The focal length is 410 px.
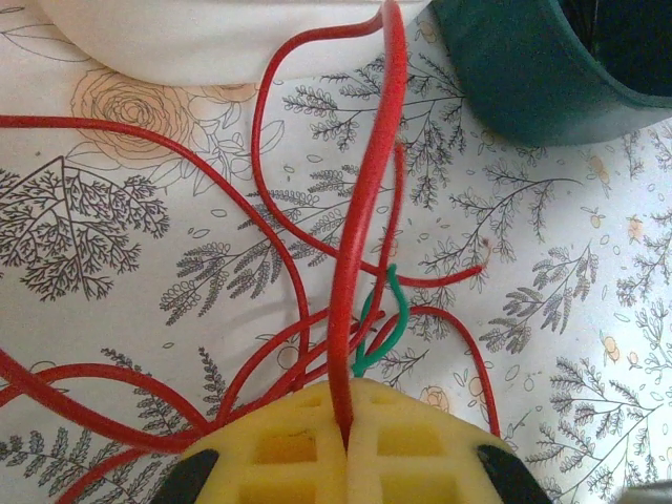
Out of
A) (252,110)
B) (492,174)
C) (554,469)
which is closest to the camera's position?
(252,110)

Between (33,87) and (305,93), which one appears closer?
(33,87)

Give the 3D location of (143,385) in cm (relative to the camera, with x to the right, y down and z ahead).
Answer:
(-6.1, 4.1, 12.5)

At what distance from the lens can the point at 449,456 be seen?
6.1 cm

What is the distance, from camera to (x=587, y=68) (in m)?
0.160

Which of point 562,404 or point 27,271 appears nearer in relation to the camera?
point 27,271

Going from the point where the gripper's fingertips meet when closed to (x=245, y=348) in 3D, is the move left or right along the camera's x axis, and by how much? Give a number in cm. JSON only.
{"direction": "left", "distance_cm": 3.4}

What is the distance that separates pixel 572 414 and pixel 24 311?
230mm

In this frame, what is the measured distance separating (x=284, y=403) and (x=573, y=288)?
0.655 feet

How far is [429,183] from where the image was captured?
0.196 metres

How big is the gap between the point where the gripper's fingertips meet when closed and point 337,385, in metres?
0.032

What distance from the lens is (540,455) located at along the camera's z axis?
0.605ft

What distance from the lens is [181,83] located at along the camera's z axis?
0.145 m

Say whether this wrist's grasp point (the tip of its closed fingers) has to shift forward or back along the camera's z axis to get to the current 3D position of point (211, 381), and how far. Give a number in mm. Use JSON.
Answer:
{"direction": "forward", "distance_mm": 40}

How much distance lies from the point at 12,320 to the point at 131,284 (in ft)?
0.105

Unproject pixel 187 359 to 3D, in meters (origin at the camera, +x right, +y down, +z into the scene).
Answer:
(-0.050, 0.035, 0.133)

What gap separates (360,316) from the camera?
0.162 m

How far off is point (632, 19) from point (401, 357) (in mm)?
273

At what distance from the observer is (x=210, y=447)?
2.55 inches

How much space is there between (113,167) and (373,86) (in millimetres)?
121

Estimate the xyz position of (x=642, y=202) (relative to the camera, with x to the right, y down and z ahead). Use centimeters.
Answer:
(20.5, -3.4, 27.4)

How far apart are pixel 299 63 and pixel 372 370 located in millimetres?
124

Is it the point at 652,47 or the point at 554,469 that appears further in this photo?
the point at 652,47

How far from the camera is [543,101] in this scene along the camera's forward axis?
18.4 cm

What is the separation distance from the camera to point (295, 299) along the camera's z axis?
0.153 m

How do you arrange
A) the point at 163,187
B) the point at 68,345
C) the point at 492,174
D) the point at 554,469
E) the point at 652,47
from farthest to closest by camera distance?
the point at 652,47 > the point at 492,174 > the point at 554,469 > the point at 163,187 > the point at 68,345

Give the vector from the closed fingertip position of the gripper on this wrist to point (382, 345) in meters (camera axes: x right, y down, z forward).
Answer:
(0.015, 0.003, 0.068)
